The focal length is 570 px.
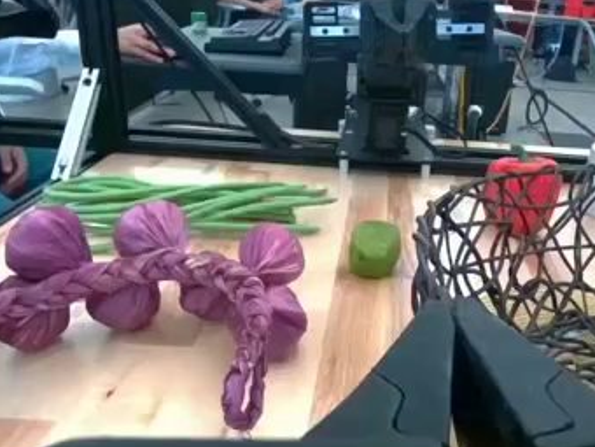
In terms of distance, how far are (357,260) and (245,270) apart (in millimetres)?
134

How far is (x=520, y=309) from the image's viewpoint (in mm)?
424

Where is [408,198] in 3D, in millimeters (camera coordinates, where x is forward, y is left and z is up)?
(646, -129, 28)

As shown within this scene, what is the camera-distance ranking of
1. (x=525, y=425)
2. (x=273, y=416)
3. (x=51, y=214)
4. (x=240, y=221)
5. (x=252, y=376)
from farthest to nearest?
1. (x=240, y=221)
2. (x=51, y=214)
3. (x=273, y=416)
4. (x=252, y=376)
5. (x=525, y=425)

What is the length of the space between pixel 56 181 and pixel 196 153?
0.581 ft

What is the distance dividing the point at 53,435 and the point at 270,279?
0.151 meters

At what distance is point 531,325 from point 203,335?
23.7cm

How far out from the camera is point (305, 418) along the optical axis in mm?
334

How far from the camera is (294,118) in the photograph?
126.5cm

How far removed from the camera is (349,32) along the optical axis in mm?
566

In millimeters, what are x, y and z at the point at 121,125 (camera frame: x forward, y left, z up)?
(809, 231, 131)

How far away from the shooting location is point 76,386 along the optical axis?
369mm

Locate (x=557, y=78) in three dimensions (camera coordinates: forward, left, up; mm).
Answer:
(4324, -2097, 1181)

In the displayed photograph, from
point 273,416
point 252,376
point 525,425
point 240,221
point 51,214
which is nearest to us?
point 525,425

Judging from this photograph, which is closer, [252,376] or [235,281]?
[252,376]

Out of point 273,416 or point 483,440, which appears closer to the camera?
point 483,440

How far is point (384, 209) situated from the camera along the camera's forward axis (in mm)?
614

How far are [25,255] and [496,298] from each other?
1.057ft

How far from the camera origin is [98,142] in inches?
31.63

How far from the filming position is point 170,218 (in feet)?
1.371

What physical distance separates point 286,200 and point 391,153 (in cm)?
20.4

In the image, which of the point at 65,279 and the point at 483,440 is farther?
the point at 65,279

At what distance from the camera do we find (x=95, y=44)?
2.478 ft
